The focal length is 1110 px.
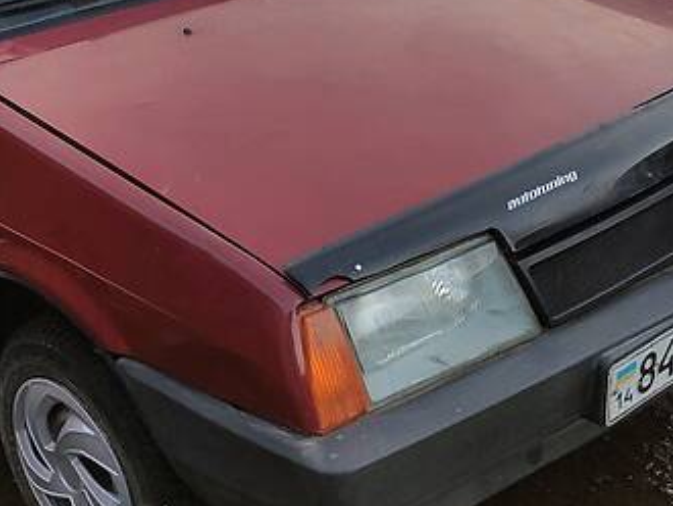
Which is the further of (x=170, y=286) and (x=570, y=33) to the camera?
(x=570, y=33)

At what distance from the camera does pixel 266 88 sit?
217cm

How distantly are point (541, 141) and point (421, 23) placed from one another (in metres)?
0.56

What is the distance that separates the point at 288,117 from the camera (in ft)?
6.78

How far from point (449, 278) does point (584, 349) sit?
10.7 inches

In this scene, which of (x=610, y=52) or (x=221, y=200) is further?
(x=610, y=52)

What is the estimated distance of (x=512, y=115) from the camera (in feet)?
6.82

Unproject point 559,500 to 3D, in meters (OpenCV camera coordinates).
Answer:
(0.49, 0.54, 2.55)

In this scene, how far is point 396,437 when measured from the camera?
1782 millimetres

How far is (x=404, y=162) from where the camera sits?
6.38ft

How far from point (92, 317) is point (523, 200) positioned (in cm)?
79

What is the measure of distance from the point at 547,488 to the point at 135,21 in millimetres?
1409

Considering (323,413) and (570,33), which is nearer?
(323,413)

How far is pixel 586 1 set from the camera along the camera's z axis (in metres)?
2.63

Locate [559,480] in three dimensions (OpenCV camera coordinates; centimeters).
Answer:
(51, 51, 261)

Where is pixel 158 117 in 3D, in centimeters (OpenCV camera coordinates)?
(-34, -26, 210)

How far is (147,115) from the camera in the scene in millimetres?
2108

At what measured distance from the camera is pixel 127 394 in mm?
2000

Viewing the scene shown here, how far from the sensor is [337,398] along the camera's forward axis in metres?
1.77

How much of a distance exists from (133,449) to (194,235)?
0.49 meters

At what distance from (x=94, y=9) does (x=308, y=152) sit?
0.86 meters
